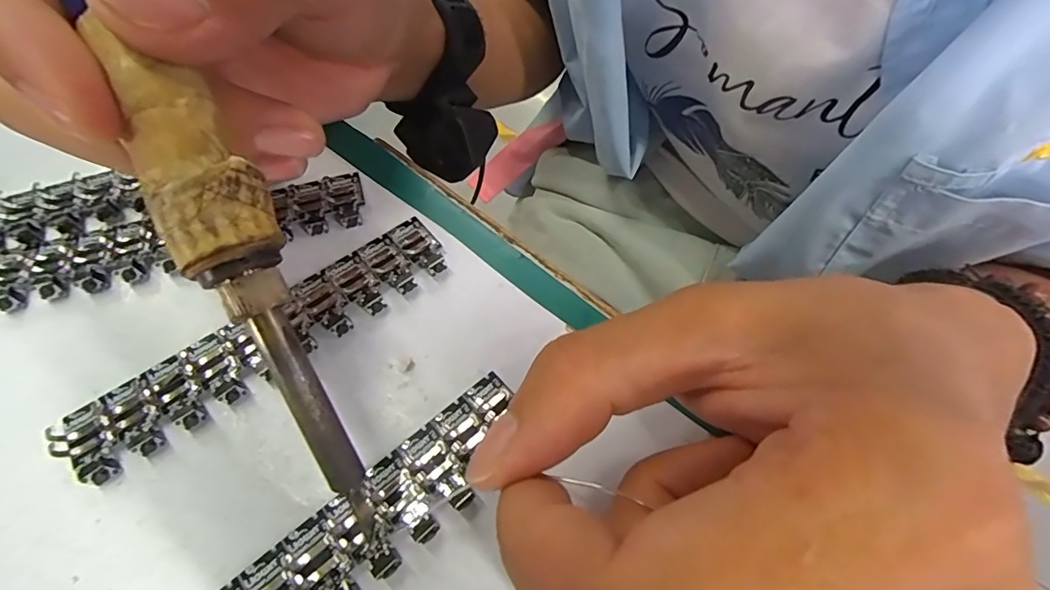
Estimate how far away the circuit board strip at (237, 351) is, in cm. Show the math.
Edge pixels: (70, 460), (436, 237)
Actual size ≈ 12.5 cm
Size in the image = √((436 - 70)² + (460 - 237)²) = 429 px
Focal length ≈ 500 px
Depth = focal length · actual size / size in the image = 500 · 12.5 / 429 = 14.6 cm
